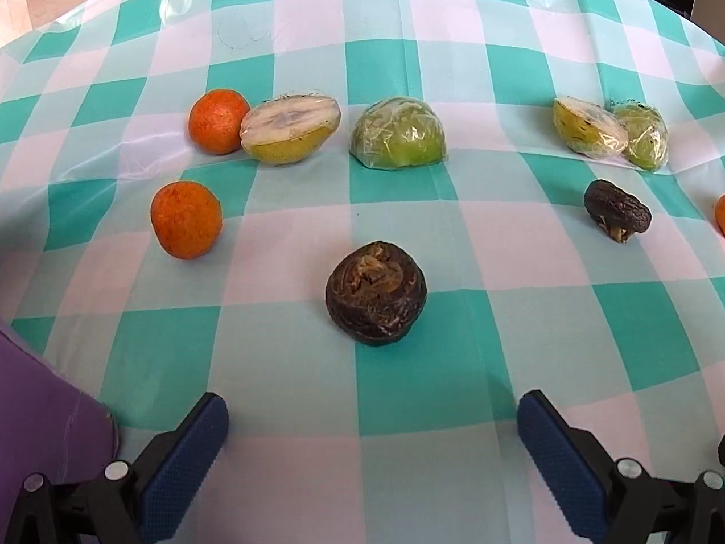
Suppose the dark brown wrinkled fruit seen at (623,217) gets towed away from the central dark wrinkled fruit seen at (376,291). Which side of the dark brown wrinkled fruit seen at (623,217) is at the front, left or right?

right

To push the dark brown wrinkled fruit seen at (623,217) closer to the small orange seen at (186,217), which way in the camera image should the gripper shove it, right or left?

left

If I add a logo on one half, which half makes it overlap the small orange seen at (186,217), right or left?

left

